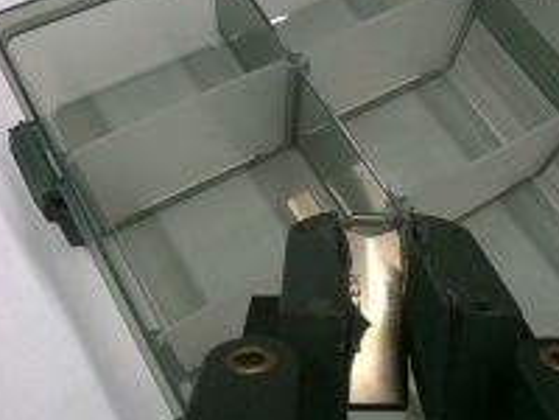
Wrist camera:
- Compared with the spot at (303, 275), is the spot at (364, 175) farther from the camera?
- Yes
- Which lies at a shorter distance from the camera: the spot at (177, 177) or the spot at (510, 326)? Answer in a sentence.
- The spot at (510, 326) is nearer.
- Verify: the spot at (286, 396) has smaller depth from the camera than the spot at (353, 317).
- Yes
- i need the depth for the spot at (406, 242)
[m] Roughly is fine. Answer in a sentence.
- The depth is 0.09 m.
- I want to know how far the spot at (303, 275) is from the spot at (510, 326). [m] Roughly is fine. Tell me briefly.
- Around 0.03 m.
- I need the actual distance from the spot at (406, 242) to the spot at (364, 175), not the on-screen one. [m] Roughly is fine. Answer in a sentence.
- The distance is about 0.06 m.
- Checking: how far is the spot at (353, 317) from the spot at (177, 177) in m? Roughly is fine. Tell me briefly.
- Estimated: 0.10 m.
